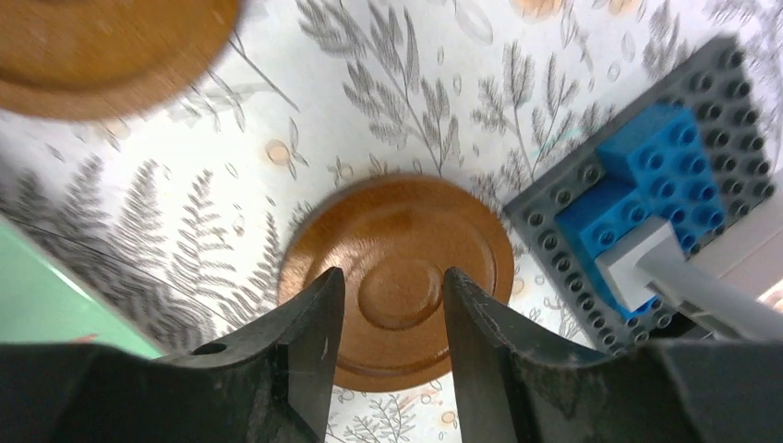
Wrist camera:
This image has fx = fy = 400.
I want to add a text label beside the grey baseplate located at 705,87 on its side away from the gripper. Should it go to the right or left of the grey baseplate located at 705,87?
right
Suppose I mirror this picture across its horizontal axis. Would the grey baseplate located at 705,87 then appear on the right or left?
right
